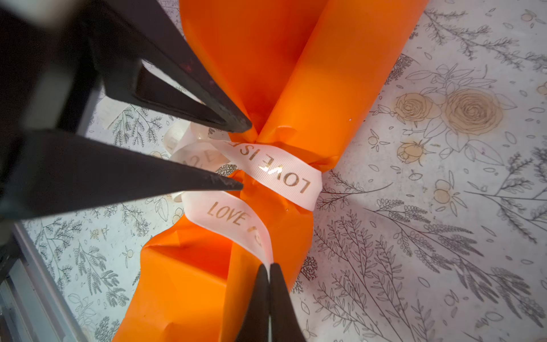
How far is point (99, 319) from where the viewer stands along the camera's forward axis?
20.5 cm

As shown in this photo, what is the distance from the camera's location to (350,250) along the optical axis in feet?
0.512

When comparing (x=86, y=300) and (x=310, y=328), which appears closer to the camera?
(x=310, y=328)

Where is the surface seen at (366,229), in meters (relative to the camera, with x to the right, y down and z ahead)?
(0.079, 0.048, 0.157)

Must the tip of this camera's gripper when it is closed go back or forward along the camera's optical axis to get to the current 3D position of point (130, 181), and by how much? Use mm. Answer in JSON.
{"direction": "back", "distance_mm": 35}

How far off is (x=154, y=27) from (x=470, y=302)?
22.8 centimetres

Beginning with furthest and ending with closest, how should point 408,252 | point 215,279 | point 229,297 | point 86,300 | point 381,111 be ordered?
1. point 86,300
2. point 381,111
3. point 408,252
4. point 215,279
5. point 229,297

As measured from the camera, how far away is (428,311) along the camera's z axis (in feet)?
0.440

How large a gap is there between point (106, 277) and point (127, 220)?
60 mm

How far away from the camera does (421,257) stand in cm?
14.2

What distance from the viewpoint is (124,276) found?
209 millimetres

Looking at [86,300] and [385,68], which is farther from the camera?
[86,300]

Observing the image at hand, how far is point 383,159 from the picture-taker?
0.166 m

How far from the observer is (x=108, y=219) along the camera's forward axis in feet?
0.774

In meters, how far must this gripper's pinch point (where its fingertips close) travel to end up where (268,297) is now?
0.023

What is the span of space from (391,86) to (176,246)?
0.224m

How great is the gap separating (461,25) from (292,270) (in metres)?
0.250

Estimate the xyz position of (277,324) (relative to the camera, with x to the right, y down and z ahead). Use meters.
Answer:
(0.002, 0.047, 0.061)

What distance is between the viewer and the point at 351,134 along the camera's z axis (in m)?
0.137

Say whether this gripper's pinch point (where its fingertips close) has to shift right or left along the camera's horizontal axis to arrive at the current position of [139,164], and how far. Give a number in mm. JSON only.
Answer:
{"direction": "left", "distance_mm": 41}

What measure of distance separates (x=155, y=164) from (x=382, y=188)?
0.165 meters

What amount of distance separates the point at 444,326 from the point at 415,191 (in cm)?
8.6

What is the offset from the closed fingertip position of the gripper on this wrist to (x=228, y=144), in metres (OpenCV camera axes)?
(-0.026, -0.064, 0.031)

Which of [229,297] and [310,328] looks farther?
[310,328]

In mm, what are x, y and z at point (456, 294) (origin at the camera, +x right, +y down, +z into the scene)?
(129, 83, 132)

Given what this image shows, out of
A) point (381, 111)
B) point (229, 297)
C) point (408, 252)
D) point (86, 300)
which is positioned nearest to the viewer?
point (229, 297)

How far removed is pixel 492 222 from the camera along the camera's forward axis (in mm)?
136
